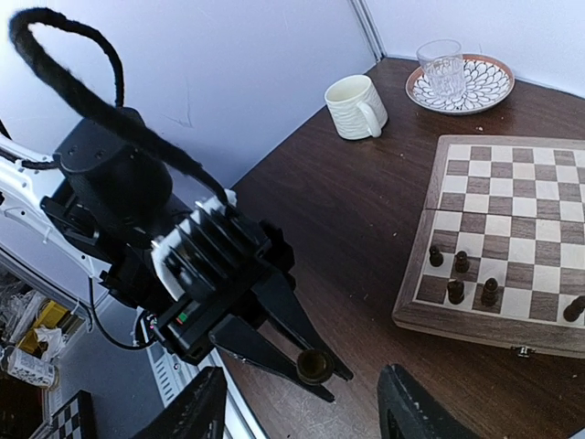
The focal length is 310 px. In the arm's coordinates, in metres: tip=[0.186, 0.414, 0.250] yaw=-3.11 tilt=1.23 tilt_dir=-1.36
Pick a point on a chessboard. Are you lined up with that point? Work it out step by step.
Chessboard: at (505, 203)
Going straight down, the gripper lands at: (413, 421)
Gap right in the picture ~ 0.167 m
Gap up in the picture ~ 0.201 m
Picture right, in the arm's axes = (cos(yaw), sin(yaw)) = (cos(-3.11), sin(-3.11)) = (-1.000, -0.032)
Picture up, in the arm's axes = (-sin(yaw), cos(yaw)) = (0.032, -1.000)
Move = gap right * picture right + gap up * picture up = 0.167 * (-1.000, -0.032) + 0.201 * (0.032, -1.000) = (-0.161, -0.206) m
New position = tip + move = (0.186, 0.414) + (-0.161, -0.206) = (0.025, 0.208) m
Length of the move = sqrt((-0.161)**2 + (-0.206)**2) = 0.261 m
Lined up (within 0.02 m)? 0.261 >= 0.02, so no
